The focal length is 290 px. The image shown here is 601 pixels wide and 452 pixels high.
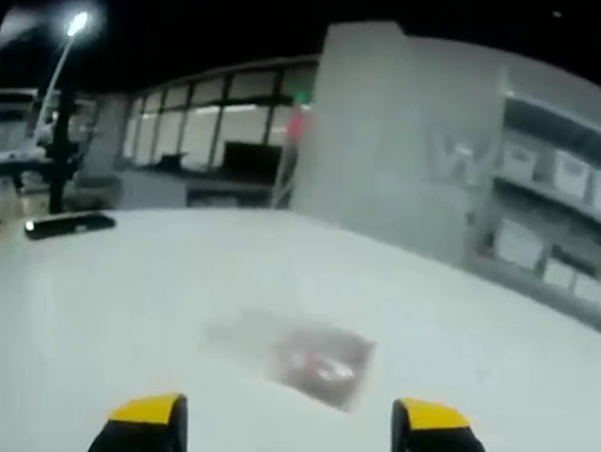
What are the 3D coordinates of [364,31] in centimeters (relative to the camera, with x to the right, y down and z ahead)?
(77.6, -233.4, 285.0)

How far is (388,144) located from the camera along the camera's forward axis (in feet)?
9.460

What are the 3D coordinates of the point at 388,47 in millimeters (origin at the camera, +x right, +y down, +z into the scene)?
(1017, -2054, 2773)

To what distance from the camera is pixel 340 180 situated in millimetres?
3088

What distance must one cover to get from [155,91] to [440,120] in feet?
15.538

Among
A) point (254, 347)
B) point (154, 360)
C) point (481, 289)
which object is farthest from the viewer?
point (481, 289)

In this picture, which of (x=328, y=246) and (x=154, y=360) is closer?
(x=154, y=360)

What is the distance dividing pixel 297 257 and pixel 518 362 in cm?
39.5

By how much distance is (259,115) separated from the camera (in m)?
3.921

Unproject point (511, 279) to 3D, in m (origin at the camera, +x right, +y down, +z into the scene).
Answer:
(1.651, 0.349, 1.809)

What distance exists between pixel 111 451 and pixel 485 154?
318.1 cm

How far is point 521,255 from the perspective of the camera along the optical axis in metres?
1.906

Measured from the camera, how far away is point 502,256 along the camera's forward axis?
199.6cm

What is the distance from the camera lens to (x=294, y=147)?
316.7 cm

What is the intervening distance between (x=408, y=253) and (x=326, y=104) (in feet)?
8.775

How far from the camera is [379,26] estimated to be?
2.780m

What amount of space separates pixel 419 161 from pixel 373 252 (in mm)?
2426

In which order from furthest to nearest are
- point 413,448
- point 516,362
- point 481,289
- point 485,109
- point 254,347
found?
point 485,109, point 481,289, point 516,362, point 254,347, point 413,448

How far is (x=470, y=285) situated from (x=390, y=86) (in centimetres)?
281.9

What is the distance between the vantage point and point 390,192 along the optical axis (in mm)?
1340

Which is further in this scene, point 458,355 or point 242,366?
point 458,355

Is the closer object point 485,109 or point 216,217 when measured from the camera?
point 216,217

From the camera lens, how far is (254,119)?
3.946 metres
